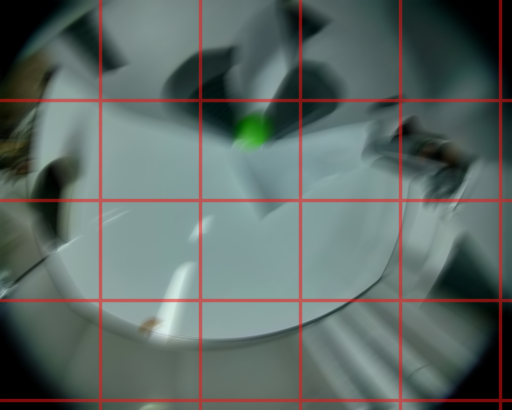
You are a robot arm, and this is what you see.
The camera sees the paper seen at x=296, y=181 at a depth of 0.127 meters.
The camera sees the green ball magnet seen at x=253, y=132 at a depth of 0.103 meters.
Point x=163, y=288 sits 0.118 meters from the camera.
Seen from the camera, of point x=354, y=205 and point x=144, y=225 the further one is point x=354, y=205.
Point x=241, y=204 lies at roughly 0.118 meters from the camera.
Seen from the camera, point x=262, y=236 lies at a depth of 0.132 meters.
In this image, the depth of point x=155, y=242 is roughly 0.104 meters.
